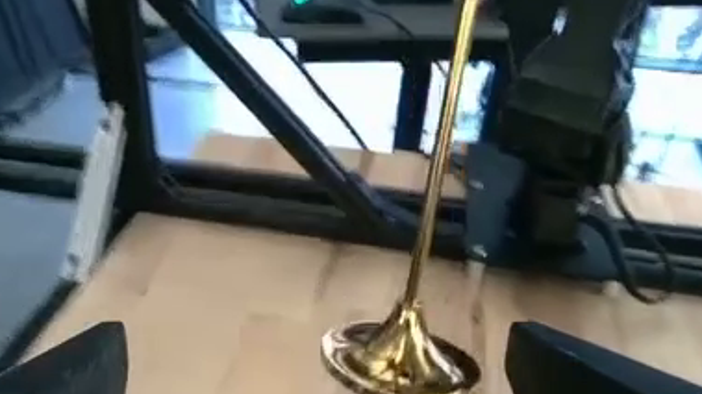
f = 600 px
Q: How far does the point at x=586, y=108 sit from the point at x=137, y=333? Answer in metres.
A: roughly 0.356 metres
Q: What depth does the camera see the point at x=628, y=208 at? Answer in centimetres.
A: roughly 61.0 centimetres
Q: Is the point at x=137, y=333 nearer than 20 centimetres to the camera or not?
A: no
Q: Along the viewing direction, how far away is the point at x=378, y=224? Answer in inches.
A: roughly 20.5 inches
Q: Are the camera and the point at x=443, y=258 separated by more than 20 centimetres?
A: yes
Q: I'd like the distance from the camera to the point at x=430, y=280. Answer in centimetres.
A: roughly 50.1 centimetres
